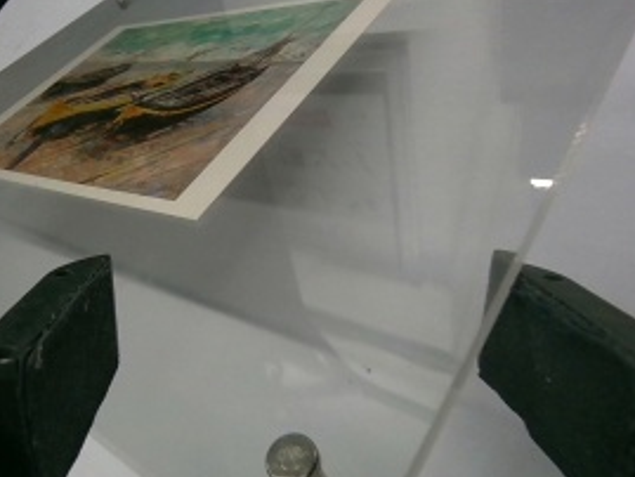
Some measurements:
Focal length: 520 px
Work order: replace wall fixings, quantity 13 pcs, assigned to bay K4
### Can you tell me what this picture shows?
A colorful print of boats on a shore sits behind a clear panel, with two dark gripper fingers in the foreground and a round metal fitting at the bottom.

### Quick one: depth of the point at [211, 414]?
approximately 15.8 cm

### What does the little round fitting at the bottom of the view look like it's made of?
Silvery metal

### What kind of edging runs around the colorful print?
The print has a plain off-white border around it.

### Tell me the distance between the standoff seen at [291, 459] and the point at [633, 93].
approximately 15.1 cm

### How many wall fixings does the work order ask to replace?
The work order asks for 13 pcs to be replaced.

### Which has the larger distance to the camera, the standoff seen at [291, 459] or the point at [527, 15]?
the point at [527, 15]

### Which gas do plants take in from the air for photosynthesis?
Carbon dioxide

